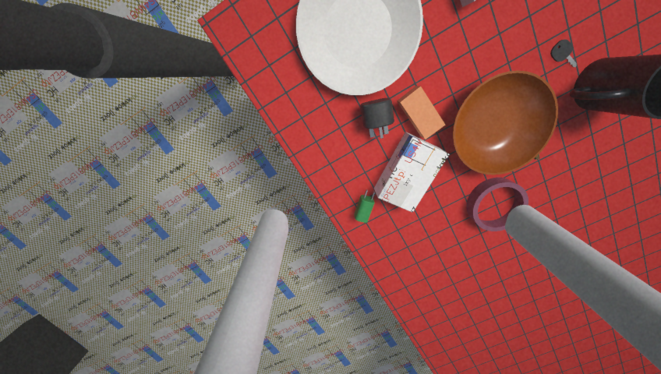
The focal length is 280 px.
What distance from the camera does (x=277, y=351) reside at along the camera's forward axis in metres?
1.646

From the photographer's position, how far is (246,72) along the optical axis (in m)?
0.401

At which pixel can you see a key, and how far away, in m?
(563, 52), 0.394 m

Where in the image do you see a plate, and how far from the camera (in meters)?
(358,41), 0.384 meters

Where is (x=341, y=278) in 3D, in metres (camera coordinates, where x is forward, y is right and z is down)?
(1.448, 0.059, 0.481)

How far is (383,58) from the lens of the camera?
15.38 inches

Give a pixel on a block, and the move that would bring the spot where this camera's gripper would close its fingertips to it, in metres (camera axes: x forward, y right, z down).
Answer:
(421, 112), offset (0.277, 0.102, -0.125)

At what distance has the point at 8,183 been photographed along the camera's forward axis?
1.220 metres

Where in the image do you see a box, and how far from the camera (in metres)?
(410, 172), 0.419 metres

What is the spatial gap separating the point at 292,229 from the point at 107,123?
2.926ft

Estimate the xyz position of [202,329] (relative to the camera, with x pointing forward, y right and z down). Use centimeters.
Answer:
(157.0, -73.1, 81.5)

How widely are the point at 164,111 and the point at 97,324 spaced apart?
131.9cm

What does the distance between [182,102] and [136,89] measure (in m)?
0.174

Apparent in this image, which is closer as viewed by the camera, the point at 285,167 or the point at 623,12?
the point at 623,12

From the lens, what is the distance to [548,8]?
37.6 cm

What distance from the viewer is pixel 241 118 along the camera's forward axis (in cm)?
113.0

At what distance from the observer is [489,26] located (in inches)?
15.10

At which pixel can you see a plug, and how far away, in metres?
(377, 115), 0.384 metres

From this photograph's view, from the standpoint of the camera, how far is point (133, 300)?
1.480 meters

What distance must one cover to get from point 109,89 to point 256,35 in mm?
1050

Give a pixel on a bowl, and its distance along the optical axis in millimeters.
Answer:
(505,122), 430 millimeters

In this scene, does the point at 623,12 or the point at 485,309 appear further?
the point at 485,309
